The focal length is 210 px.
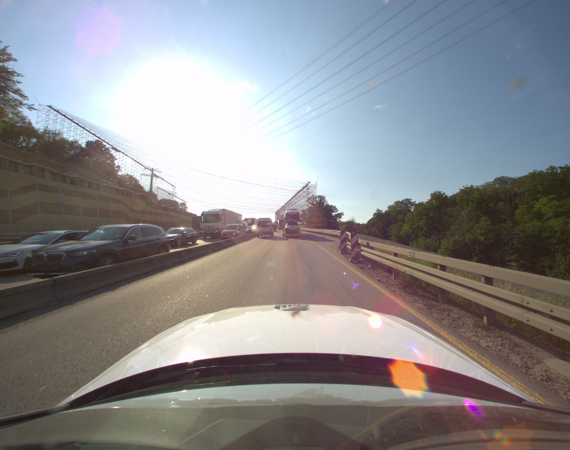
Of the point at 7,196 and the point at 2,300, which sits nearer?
the point at 2,300

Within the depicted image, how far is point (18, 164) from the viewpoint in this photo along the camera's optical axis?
41810mm

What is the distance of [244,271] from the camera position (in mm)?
7121

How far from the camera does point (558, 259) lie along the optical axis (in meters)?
35.4

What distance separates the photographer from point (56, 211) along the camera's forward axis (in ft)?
157

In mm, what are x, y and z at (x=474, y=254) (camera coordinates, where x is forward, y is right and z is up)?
(46362, 40197, -6675)

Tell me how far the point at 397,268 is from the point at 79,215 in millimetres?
73544

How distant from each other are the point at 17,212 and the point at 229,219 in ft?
142

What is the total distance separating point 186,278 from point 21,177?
203 feet

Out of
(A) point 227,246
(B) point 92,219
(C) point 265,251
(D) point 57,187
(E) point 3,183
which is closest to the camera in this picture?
(C) point 265,251

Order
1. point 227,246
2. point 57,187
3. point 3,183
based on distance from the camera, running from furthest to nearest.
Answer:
1. point 57,187
2. point 3,183
3. point 227,246

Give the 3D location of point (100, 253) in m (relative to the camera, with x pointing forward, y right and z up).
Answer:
(6.47, -5.72, -0.88)

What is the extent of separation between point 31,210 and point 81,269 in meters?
58.7

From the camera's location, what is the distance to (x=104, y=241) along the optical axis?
278 inches

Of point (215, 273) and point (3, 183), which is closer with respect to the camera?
point (215, 273)

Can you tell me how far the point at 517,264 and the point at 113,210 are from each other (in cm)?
10240

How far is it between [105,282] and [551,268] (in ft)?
199

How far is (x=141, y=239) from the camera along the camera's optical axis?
791cm

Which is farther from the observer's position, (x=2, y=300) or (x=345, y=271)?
(x=345, y=271)

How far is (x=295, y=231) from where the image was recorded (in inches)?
1037

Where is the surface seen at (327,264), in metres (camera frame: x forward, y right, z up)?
(8.43, 1.52, -1.58)

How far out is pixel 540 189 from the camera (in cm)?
7641

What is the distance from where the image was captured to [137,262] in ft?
21.9
